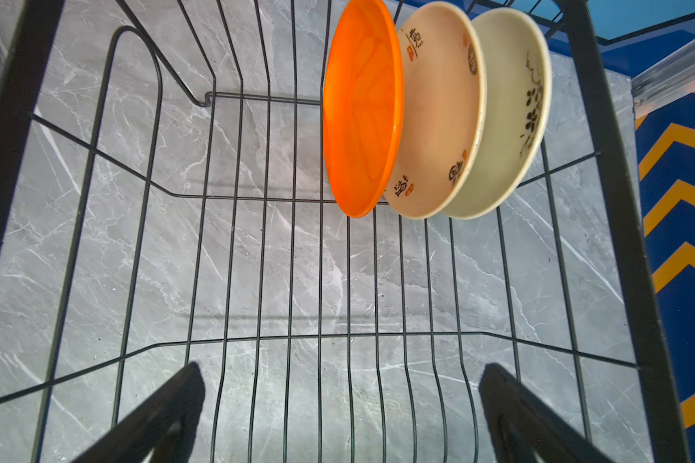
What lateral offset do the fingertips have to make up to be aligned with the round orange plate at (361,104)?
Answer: 1.6 cm to the right
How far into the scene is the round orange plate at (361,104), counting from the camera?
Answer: 22.6 cm
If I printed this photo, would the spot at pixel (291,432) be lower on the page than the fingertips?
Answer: yes
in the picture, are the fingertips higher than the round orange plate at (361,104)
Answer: no
